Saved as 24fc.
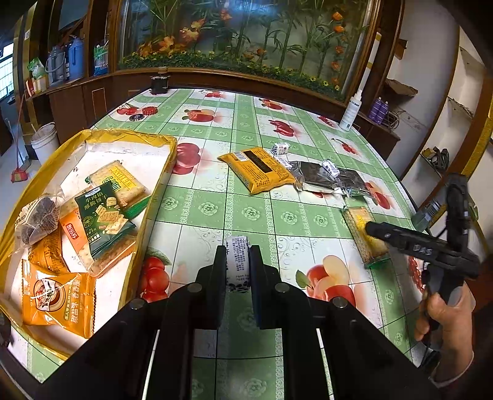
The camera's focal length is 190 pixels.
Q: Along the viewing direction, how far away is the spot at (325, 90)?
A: 44.9 in
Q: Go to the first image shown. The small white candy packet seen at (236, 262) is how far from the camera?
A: 4.1 in
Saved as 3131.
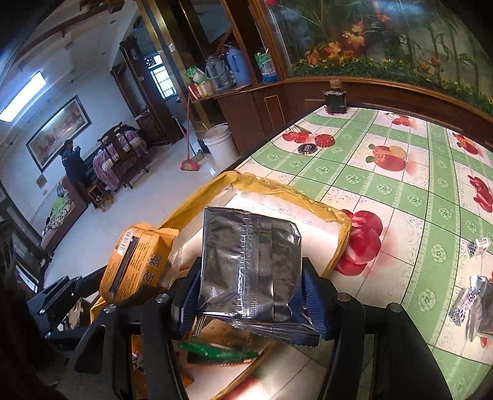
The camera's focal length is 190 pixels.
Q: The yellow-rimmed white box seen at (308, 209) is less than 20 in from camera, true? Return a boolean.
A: true
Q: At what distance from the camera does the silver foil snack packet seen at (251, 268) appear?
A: 3.8 in
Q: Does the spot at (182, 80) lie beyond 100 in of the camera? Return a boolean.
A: false
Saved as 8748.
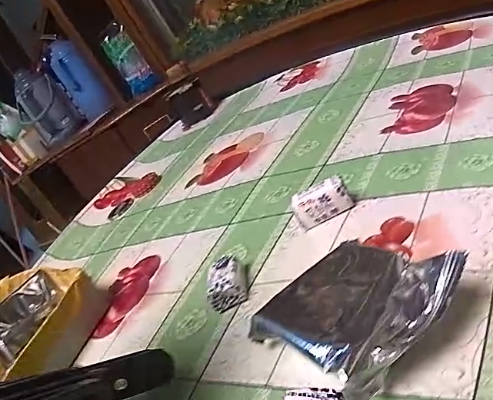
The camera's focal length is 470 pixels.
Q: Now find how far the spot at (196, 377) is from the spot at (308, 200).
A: 4.8 in
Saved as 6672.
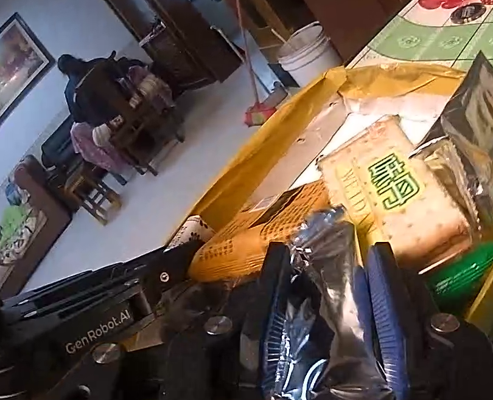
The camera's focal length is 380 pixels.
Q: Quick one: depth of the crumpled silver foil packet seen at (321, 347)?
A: 3.6 in
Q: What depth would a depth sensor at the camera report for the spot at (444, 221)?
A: 4.7 in
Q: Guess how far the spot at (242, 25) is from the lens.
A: 88.2 in
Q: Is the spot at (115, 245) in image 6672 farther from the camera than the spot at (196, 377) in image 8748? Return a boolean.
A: true
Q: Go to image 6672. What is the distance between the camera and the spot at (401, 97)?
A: 8.8 in
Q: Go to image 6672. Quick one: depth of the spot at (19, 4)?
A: 147.1 in
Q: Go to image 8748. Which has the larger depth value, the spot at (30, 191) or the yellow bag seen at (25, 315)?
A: the spot at (30, 191)
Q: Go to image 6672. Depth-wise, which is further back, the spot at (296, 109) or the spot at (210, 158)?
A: the spot at (210, 158)
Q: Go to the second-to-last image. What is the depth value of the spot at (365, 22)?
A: 46.5 in
